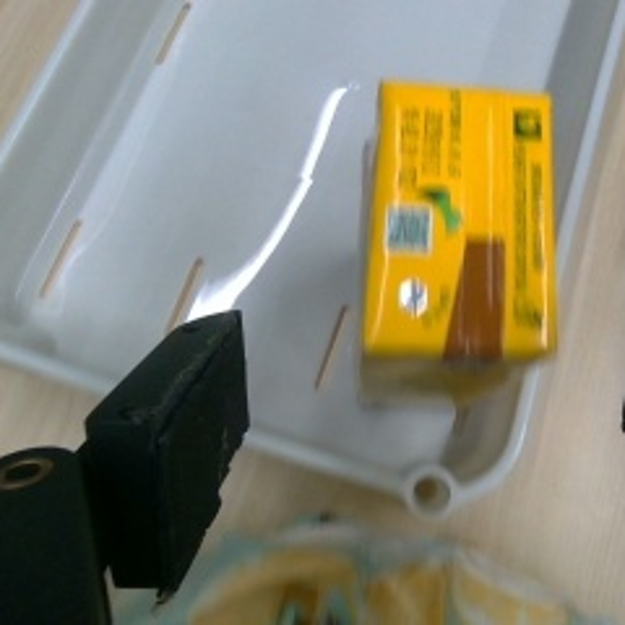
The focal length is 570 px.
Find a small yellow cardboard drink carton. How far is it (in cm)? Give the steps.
Position in the image: (459, 235)
Endpoints: (370, 235), (552, 248)
Span in pixels = sqrt((552 - 370)^2 + (248 - 235)^2) = 182 px
Actual span: about 3.9 cm
Distance = focal length * actual span / span in pixels = 570 * 3.9 / 182 = 12.2 cm
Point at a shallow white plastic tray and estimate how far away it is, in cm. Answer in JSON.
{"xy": [95, 157], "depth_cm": 24.7}
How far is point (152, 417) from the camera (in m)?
0.065
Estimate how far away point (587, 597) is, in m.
0.205
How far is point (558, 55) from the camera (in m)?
0.258
